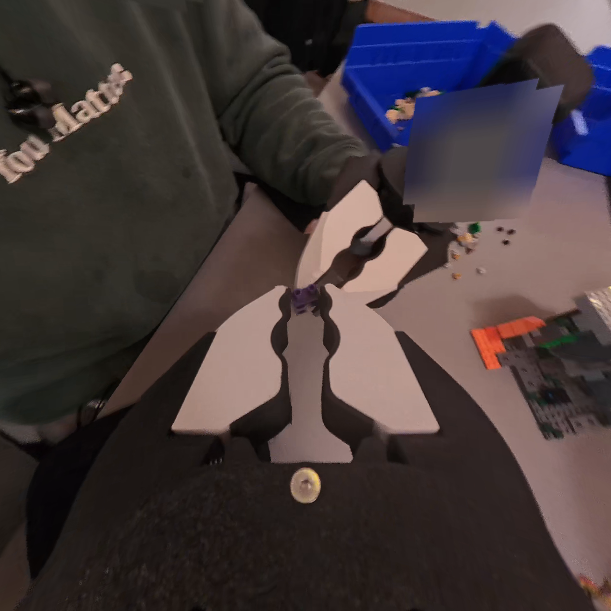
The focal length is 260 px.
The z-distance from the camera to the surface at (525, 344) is 30.3 cm.
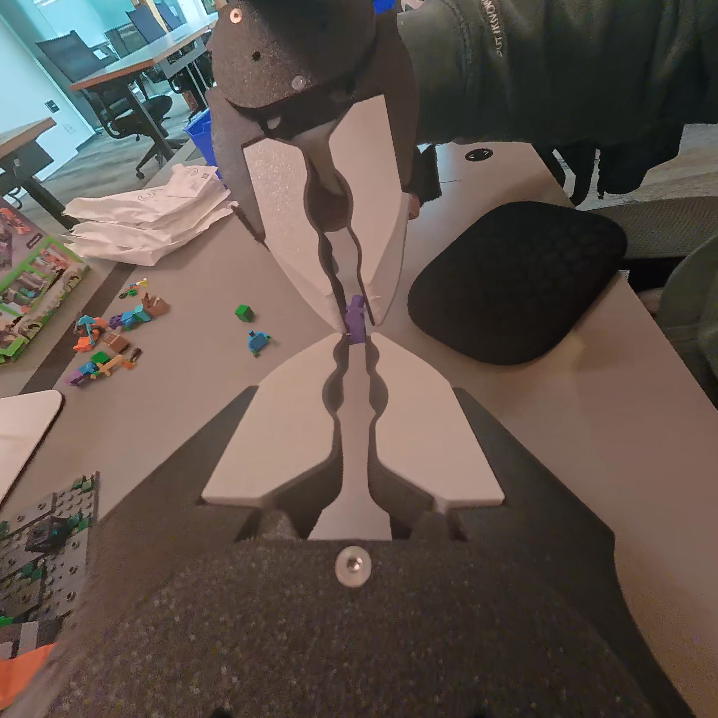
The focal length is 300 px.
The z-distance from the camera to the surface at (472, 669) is 3.9 cm.
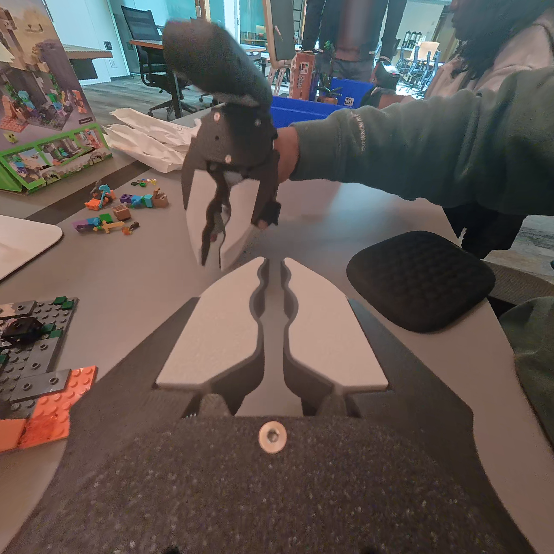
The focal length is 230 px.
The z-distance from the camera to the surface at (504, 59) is 53.0 cm.
